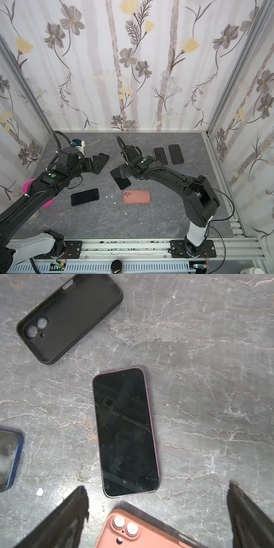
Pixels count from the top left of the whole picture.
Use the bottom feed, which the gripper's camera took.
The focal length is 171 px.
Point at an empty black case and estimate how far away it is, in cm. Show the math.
Location: (69, 313)
Endpoints: (29, 349), (110, 276)
Span in pixels = √((110 − 29)² + (349 − 276)²) = 109 px
Physical span ≈ 15.4 cm
Depth = focal length × physical span / span in pixels = 171 × 15.4 / 109 = 24.2 cm
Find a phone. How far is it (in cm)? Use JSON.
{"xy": [126, 431], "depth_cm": 21.5}
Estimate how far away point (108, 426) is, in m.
0.22
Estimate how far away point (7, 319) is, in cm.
25.9
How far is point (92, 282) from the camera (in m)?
0.26
